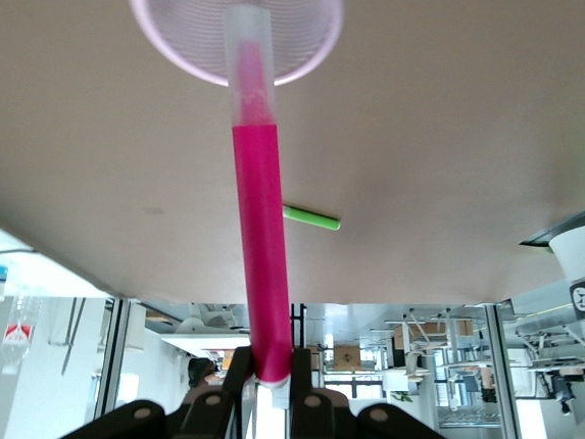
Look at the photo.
[request] Answer this for the image: the magenta pen at [258, 217] closer to the camera than the spot at pixel [194, 187]? True or false?
[reply] true
[request] Answer this for the image: the spot at pixel [498, 183] closer to the camera than the spot at pixel [176, 120]? True or false?
[reply] false
[request] Answer this for the image: the spot at pixel [567, 241] closer to the camera than the spot at pixel [376, 163]? True or false?
[reply] false
